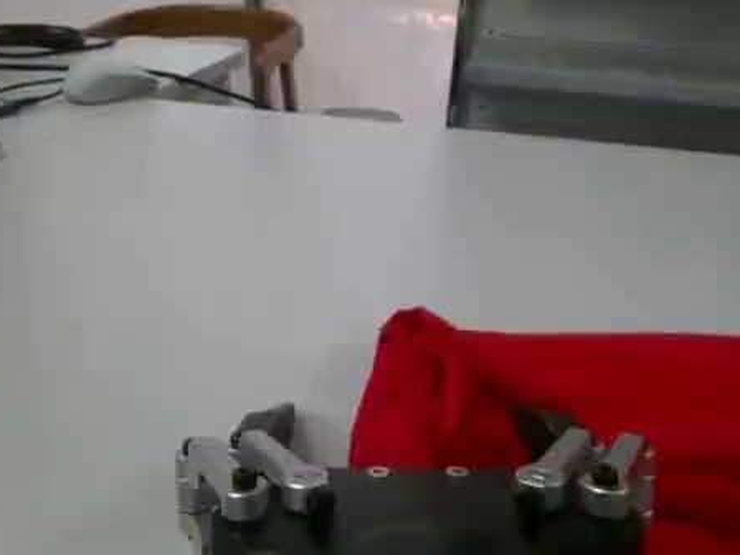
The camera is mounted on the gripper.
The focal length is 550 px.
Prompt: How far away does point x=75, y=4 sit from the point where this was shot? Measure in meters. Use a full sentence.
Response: The camera's distance to point x=75, y=4 comes out to 1.90 m.

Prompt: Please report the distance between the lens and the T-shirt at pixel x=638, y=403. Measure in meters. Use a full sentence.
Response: Seen from the camera, the T-shirt at pixel x=638, y=403 lies at a depth of 0.23 m.

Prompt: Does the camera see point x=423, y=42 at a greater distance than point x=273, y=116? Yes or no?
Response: Yes.

